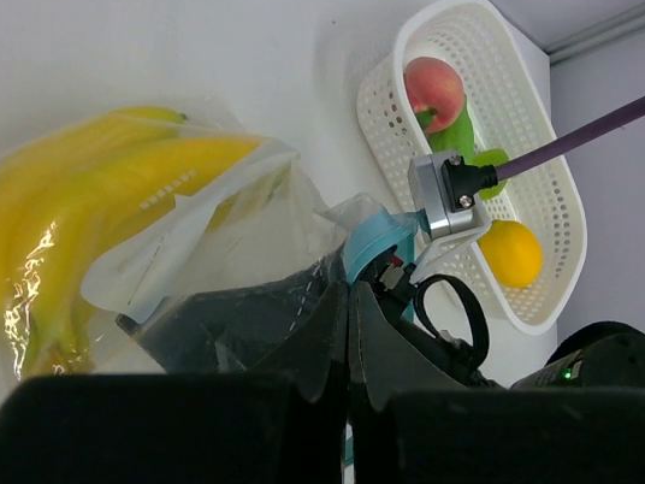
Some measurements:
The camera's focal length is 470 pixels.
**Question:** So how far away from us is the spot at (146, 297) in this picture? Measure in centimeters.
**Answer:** 22.6

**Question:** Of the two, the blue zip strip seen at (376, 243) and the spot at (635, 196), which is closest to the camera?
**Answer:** blue zip strip seen at (376, 243)

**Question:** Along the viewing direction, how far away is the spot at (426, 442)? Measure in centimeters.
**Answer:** 3.1

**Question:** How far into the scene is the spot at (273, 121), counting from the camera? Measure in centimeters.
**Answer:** 42.0

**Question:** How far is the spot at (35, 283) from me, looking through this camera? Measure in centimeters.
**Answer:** 24.3

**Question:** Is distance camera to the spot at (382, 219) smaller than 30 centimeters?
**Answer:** yep

